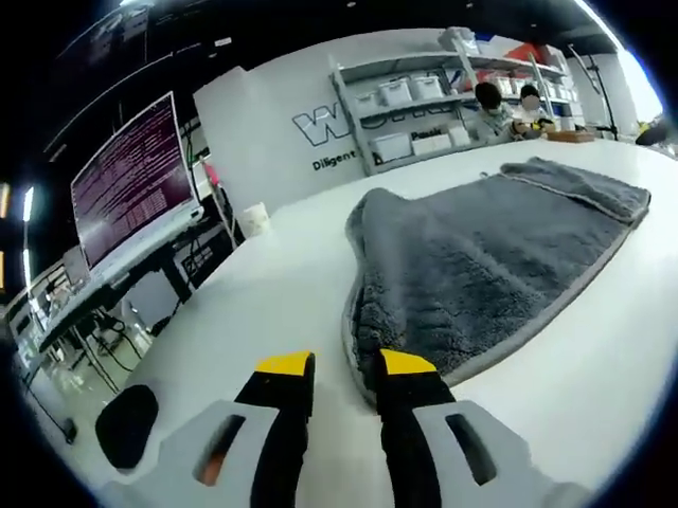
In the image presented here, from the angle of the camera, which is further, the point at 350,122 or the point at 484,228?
the point at 350,122

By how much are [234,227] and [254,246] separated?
88.60 inches

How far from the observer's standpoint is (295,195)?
2628mm

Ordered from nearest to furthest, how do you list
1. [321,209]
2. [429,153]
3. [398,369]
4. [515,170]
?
[398,369]
[515,170]
[321,209]
[429,153]

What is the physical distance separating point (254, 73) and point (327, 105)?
1076 mm

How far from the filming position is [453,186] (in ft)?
1.35

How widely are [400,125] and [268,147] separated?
5.398ft

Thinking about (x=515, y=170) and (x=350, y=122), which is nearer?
(x=515, y=170)

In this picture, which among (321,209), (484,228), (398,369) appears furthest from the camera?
(321,209)

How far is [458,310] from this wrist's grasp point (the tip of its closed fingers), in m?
0.08

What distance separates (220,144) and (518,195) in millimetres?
2917

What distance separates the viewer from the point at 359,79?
2096 millimetres

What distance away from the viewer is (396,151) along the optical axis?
2.19 meters

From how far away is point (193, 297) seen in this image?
1.156 feet

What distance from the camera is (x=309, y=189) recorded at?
8.660ft

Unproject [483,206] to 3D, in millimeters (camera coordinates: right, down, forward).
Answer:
(188, -63, 255)

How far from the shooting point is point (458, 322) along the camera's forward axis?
0.12m

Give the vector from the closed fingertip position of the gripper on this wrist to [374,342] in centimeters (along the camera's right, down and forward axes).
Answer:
(2.2, 0.4, 0.6)

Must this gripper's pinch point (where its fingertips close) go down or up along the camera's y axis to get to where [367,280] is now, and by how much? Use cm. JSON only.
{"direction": "up", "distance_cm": 2.7}

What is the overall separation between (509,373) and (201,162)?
114.93 inches

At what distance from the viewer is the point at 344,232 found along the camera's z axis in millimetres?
374

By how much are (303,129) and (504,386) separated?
2831 millimetres

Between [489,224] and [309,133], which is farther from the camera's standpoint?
[309,133]

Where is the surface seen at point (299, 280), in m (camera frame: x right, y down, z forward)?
(-0.053, 0.033, 0.268)

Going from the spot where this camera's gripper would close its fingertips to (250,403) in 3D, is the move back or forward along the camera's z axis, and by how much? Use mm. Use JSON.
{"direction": "back", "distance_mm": 62}

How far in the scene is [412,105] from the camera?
1.76 metres

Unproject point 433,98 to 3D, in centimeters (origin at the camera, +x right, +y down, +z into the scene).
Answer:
(90.7, -155.0, 172.3)
